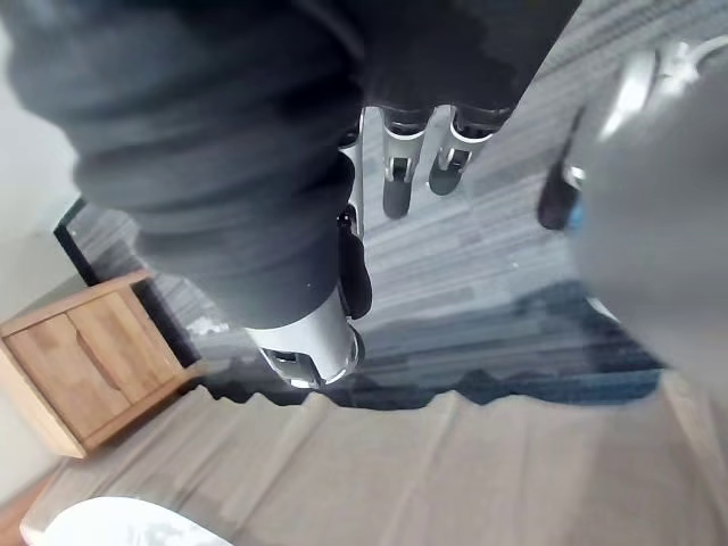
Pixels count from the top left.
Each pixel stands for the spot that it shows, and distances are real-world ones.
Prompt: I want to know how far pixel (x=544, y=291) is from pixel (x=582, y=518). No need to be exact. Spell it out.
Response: thirty-seven centimetres

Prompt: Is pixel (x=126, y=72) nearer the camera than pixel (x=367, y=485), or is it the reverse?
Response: pixel (x=126, y=72)

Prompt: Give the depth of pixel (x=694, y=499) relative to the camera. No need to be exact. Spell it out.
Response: twenty-eight centimetres

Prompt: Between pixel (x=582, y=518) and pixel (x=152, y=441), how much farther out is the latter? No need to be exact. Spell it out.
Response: fifty centimetres

